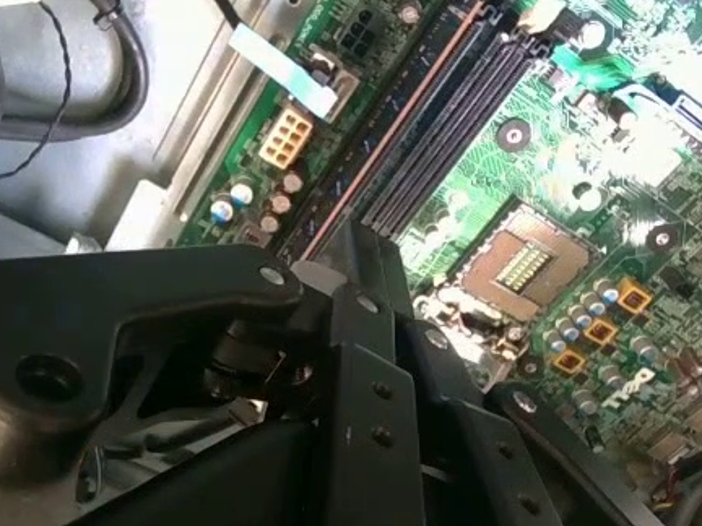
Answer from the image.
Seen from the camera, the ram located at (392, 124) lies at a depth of 189 mm.
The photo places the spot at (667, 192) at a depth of 234 mm.
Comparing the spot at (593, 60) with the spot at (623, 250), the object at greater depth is the spot at (623, 250).
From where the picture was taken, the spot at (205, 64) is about 219 mm away.
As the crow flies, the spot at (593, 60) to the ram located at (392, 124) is 73 mm.
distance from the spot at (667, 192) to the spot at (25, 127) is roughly 225 mm
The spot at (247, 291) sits 103 mm from the camera.
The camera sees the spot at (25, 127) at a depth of 213 mm.
